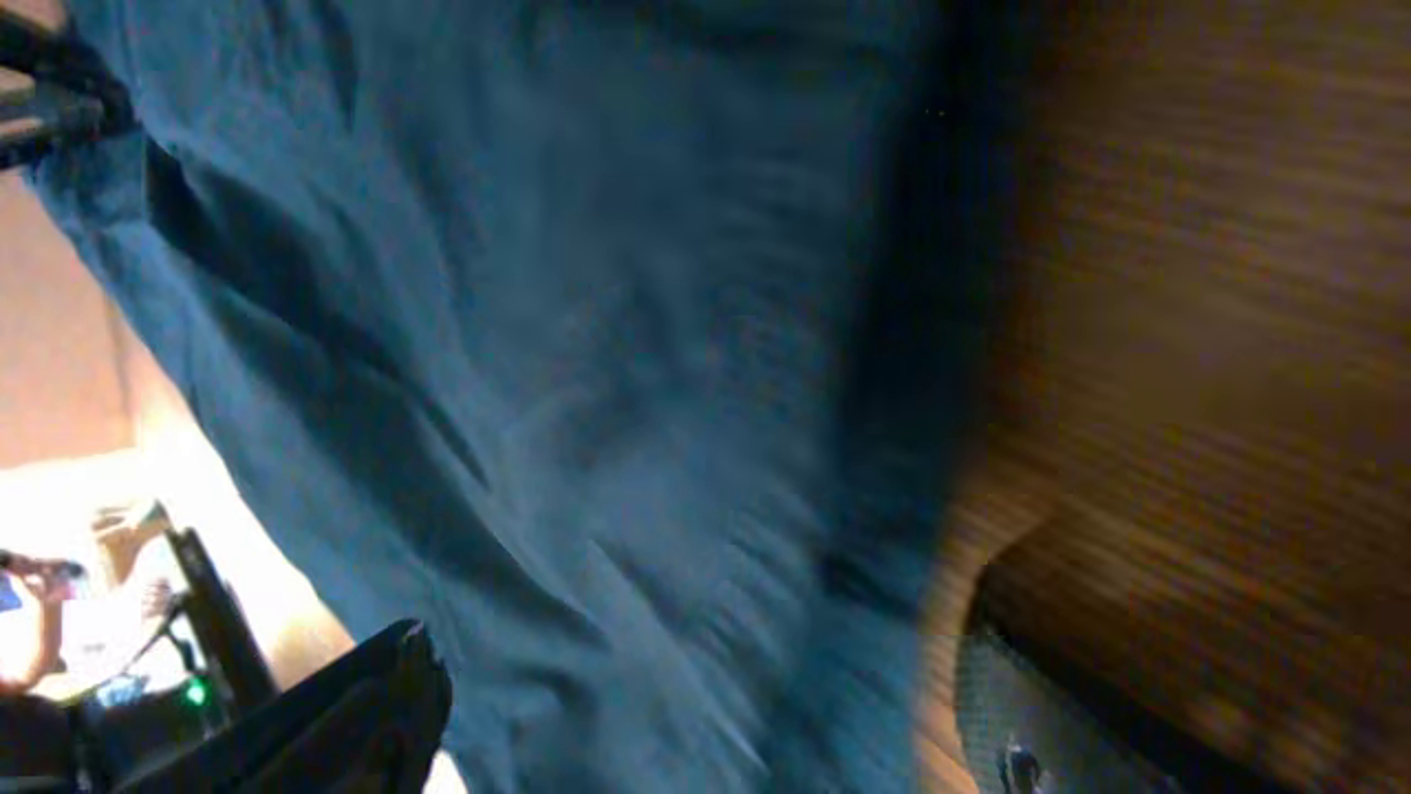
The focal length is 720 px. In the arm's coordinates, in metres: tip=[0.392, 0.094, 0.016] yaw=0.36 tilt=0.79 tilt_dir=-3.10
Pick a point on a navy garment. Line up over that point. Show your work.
Navy garment: pixel (532, 256)
Where the gripper would land: (820, 587)
Gap right in the picture ≈ -0.066 m
Gap up in the picture ≈ 0.051 m
Picture right, in the arm's axes = (cos(yaw), sin(yaw)) = (cos(0.36), sin(0.36)) = (0.936, 0.352)
Picture up, in the arm's axes = (-sin(yaw), cos(yaw)) = (-0.352, 0.936)
Move = gap right · picture right + gap up · picture up = -0.066 · (0.936, 0.352) + 0.051 · (-0.352, 0.936) = (-0.080, 0.025) m
New position = tip + move = (0.392, 0.094) + (-0.080, 0.025) = (0.312, 0.119) m
Distance to move = √((-0.080)² + 0.025²) = 0.084 m
Lined up to begin with (within 0.02 m)? 0.084 ≥ 0.02, so no
